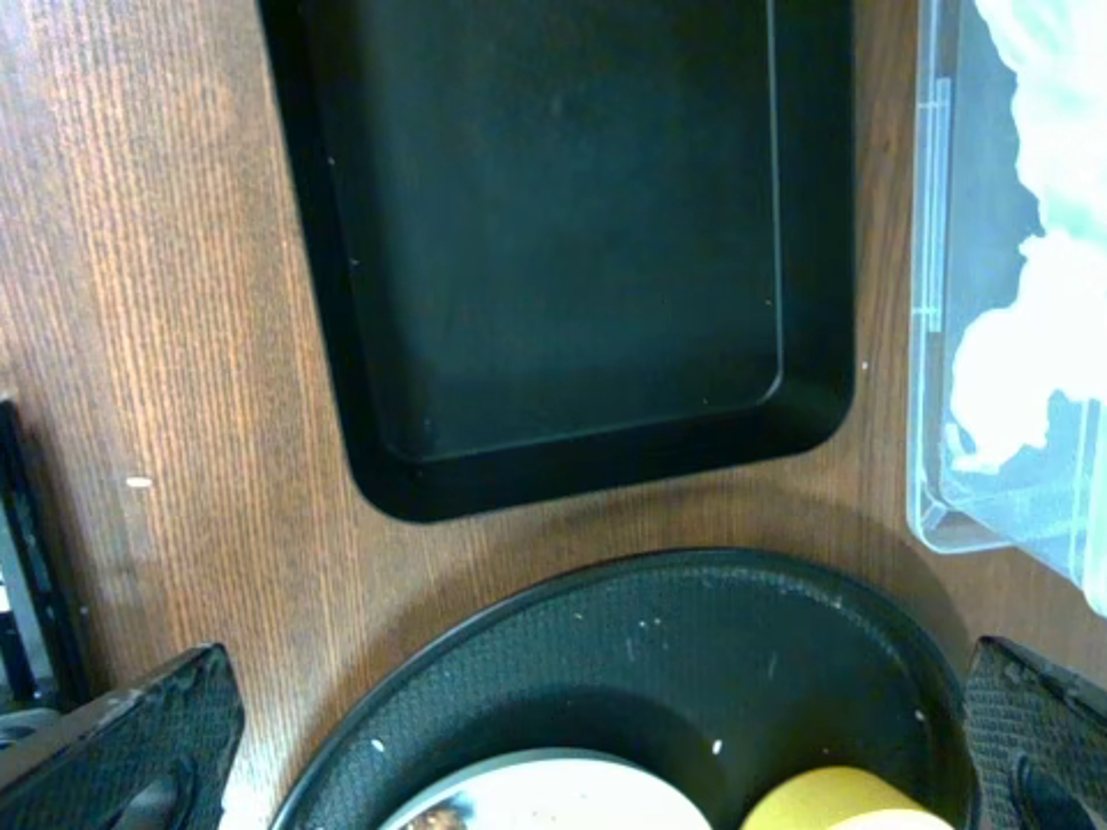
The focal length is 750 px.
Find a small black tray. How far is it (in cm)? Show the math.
Position in the image: (573, 157)
Endpoints: (310, 260), (852, 260)
Span in pixels = 852 - 310 = 542 px
True span ≈ 20.0 cm
Distance from the camera = focal length · true span / span in pixels = 750 · 20.0 / 542 = 27.7 cm
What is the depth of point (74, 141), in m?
0.238
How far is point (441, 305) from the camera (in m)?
0.279
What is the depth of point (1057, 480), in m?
0.362
